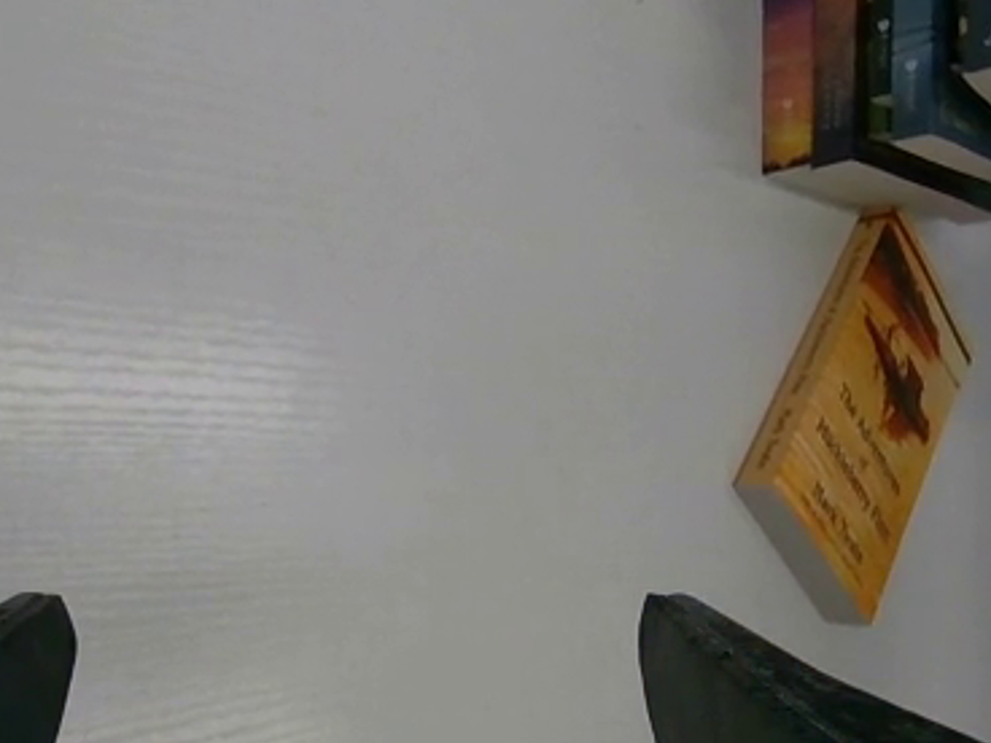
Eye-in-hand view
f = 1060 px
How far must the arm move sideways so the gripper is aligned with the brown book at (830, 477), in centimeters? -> Right by 20.0 cm
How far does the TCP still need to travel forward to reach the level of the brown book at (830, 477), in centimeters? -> Approximately 21.7 cm
